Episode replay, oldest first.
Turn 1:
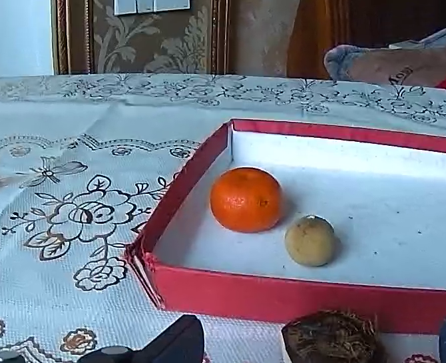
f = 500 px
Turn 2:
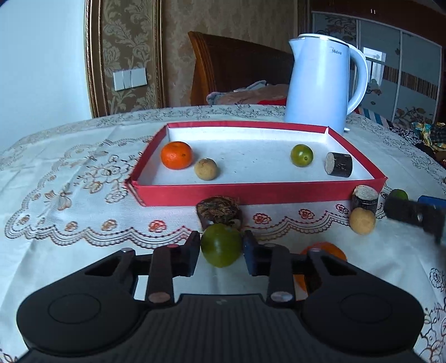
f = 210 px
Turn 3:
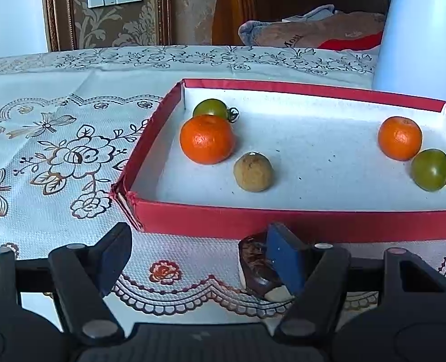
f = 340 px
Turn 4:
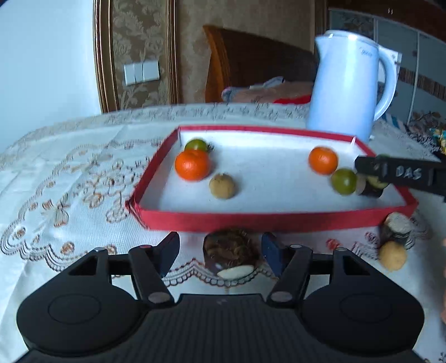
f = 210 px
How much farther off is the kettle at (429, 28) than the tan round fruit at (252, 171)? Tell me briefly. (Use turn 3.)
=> Around 9.3 cm, I think.
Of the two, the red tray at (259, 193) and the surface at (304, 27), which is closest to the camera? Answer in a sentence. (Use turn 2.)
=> I'd say the red tray at (259, 193).
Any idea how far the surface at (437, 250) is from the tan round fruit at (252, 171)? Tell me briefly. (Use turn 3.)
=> Looks like 14.7 cm.
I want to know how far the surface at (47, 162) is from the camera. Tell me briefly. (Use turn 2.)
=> Depth: 32.0 cm.
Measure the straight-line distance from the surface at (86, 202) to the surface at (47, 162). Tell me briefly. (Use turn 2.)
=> Roughly 22.2 cm.
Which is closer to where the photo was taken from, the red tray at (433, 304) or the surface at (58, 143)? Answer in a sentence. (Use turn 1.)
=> The red tray at (433, 304) is nearer.
